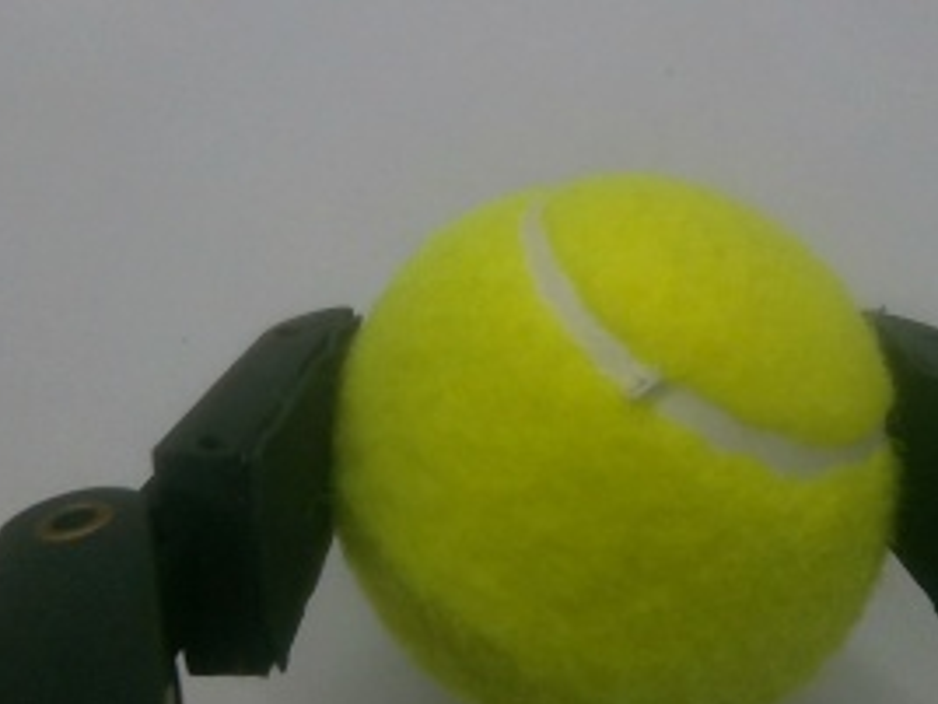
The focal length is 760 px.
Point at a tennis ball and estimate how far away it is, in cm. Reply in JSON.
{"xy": [617, 467], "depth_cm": 7.0}
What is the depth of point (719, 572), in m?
0.071
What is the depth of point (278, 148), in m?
0.213
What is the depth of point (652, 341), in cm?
7.2
